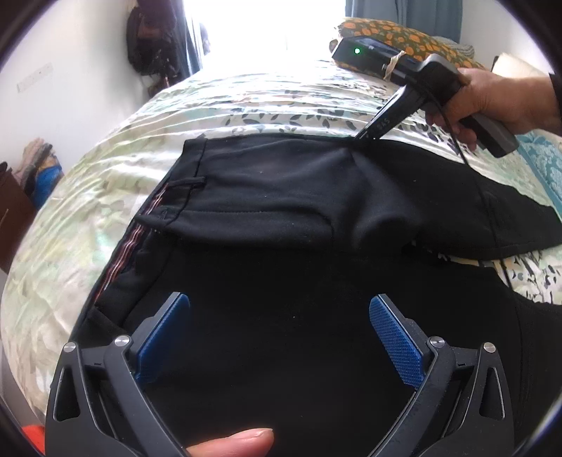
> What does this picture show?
It shows black clothing spread out on a bed with a leafy patterned cover, with a hand holding a gripper device over it.
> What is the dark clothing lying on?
It is lying on a bed with a leaf-patterned cover.
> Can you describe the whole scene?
Dark fabric is laid out across a bed whose pale cover has a leaf pattern. A hand on the right holds a black gripper device against the cloth, and the blue-padded jaws of another gripper are in the foreground. Pillows and a bright area are at the back.
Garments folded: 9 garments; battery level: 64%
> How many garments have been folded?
9 garments
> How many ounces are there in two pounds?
There are 32 ounces in two pounds.
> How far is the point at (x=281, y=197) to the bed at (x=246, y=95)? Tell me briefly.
Roughly 39.1 centimeters.
